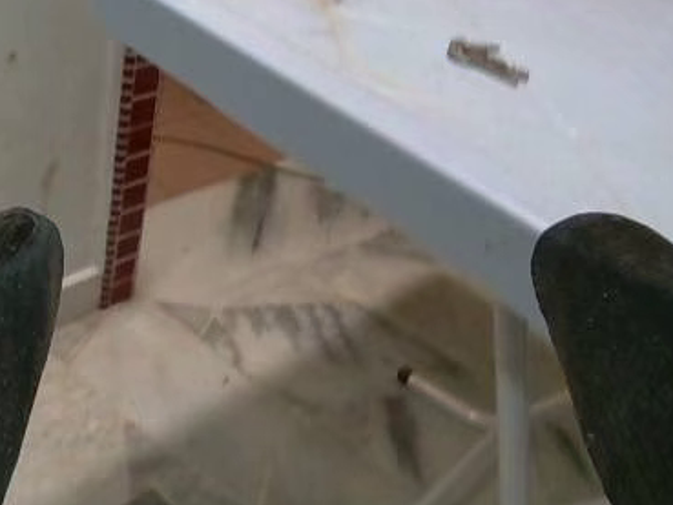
Distance of the spot at [2, 17] from the lens (cm)? 77.7 centimetres
Find the distance between the spot at [405, 4] and the camera. (Unit: cm) 50.2 centimetres
Which is nearer to the camera, would you say: the spot at [506, 70] or the spot at [41, 316]? The spot at [41, 316]
Compute the depth of the spot at [170, 356] in camera coordinates. (Unit: cm) 111.4 centimetres
Need the closer of the spot at [507, 148] and the spot at [648, 378] to the camera. The spot at [648, 378]
